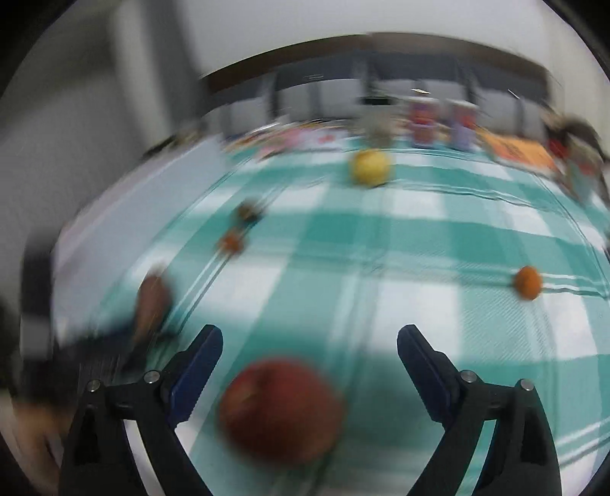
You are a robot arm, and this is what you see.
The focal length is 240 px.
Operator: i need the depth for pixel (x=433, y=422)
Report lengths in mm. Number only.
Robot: 106
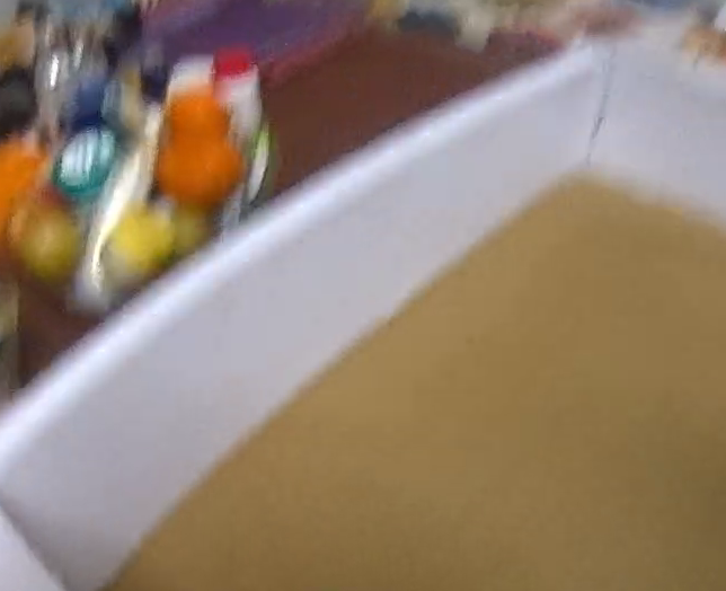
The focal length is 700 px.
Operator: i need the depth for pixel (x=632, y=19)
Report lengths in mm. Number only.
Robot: 1066
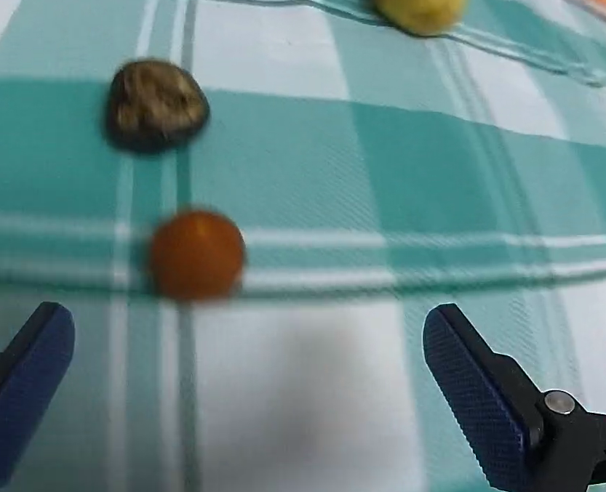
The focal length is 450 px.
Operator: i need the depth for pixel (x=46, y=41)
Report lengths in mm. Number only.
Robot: 175
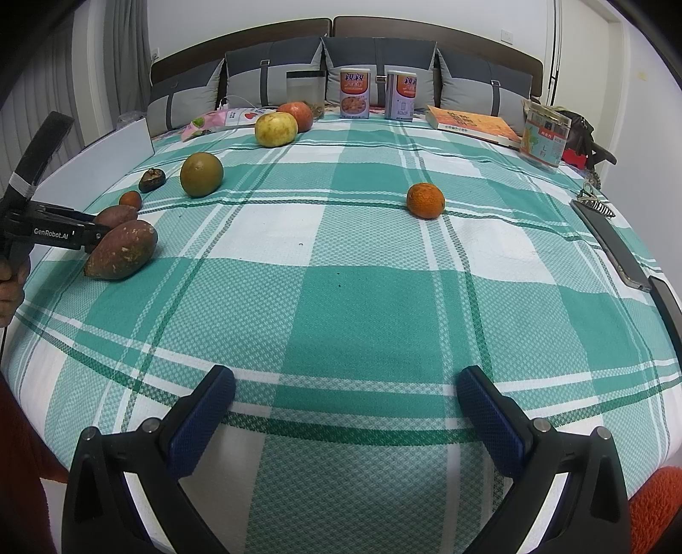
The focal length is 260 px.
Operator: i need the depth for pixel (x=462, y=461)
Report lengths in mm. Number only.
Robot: 81
